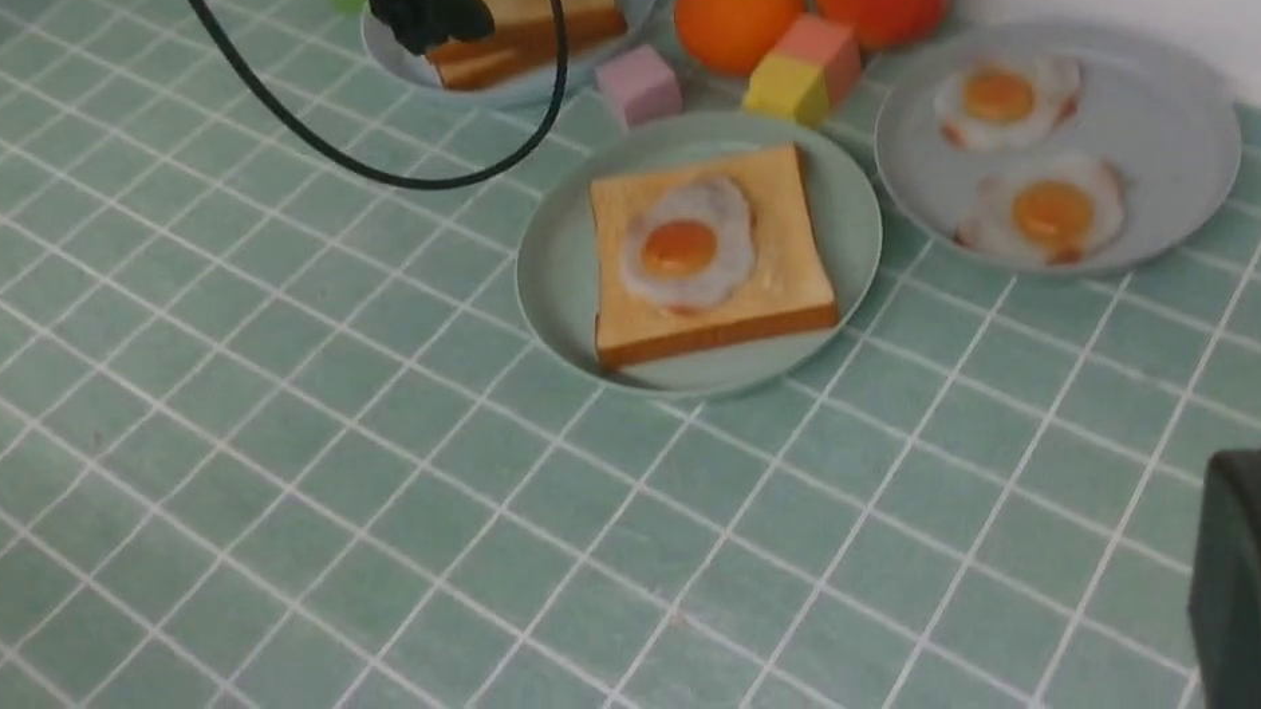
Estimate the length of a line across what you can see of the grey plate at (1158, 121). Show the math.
Actual size ~ 18.6 cm
Edges: (875, 148), (1240, 148)
Size in the image = 1240 - 875 = 365 px
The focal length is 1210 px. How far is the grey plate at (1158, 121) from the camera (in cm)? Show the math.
Distance = focal length * actual size / size in the image = 1210 * 18.6 / 365 = 61.7 cm
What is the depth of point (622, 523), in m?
0.54
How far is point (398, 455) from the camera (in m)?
0.58
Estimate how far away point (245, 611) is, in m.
0.53
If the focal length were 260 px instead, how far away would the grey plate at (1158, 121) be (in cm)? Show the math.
Distance = focal length * actual size / size in the image = 260 * 18.6 / 365 = 13.2 cm
